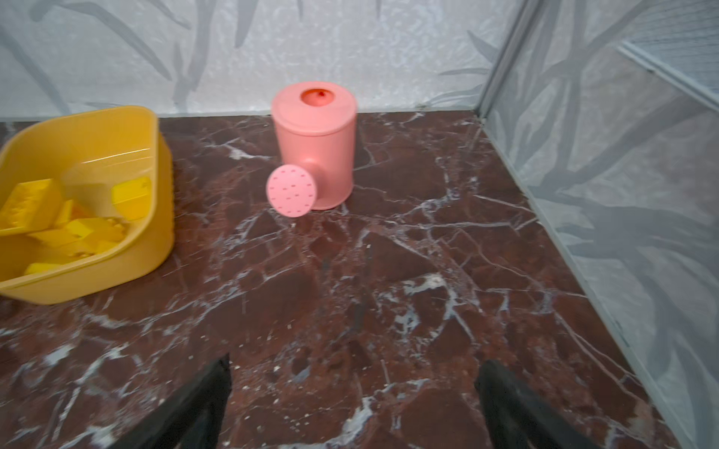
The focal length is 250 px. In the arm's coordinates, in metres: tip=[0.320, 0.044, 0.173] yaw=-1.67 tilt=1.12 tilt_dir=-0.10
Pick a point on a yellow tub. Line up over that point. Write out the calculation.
Yellow tub: at (128, 253)
Where the gripper would land: (344, 407)
Gap right in the image ~ -0.208 m
Gap up in the image ~ 0.111 m
Image right, in the arm's axes = (cos(yaw), sin(yaw)) = (cos(-1.67), sin(-1.67)) = (-0.099, -0.995)
Image up, in the arm's axes = (-sin(yaw), cos(yaw)) = (0.995, -0.099)
Move = gap right * image right + gap up * image up = -0.208 * (-0.099, -0.995) + 0.111 * (0.995, -0.099) = (0.131, 0.196) m
Target = tip + move = (0.320, 0.044) + (0.131, 0.196) = (0.451, 0.240) m
Length of the move = sqrt(0.131**2 + 0.196**2) = 0.236 m
Lined up before the move (within 0.02 m)? 0.236 >= 0.02, so no
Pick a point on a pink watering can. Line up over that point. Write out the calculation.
Pink watering can: at (315, 143)
Where the gripper would land: (344, 407)
Gap right in the image ~ -0.033 m
Gap up in the image ~ 0.207 m
Image right, in the arm's axes = (cos(yaw), sin(yaw)) = (cos(-1.67), sin(-1.67)) = (-0.099, -0.995)
Image up, in the arm's axes = (-sin(yaw), cos(yaw)) = (0.995, -0.099)
Move = gap right * image right + gap up * image up = -0.033 * (-0.099, -0.995) + 0.207 * (0.995, -0.099) = (0.209, 0.012) m
Target = tip + move = (0.320, 0.044) + (0.209, 0.012) = (0.529, 0.056) m
Length of the move = sqrt(0.209**2 + 0.012**2) = 0.209 m
Lined up before the move (within 0.02 m)? 0.209 >= 0.02, so no
